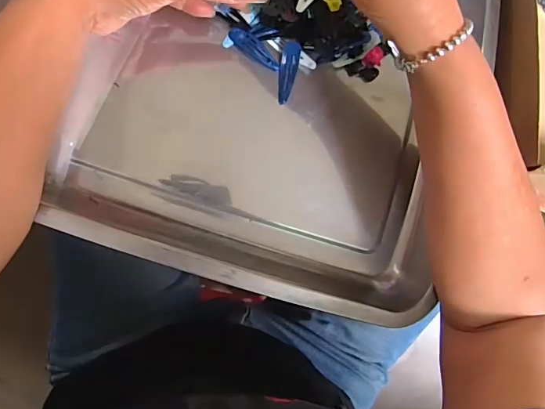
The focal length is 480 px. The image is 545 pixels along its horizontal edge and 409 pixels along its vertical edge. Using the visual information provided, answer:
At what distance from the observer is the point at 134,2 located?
241 millimetres

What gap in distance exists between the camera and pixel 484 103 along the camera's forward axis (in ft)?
0.807

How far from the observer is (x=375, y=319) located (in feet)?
1.075

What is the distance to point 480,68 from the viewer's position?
0.805 feet

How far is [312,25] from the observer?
1.122 feet

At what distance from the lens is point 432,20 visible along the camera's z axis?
23.0cm

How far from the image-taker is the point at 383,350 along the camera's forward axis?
1.725ft

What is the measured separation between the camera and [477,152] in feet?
0.842

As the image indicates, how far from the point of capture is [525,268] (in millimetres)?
279
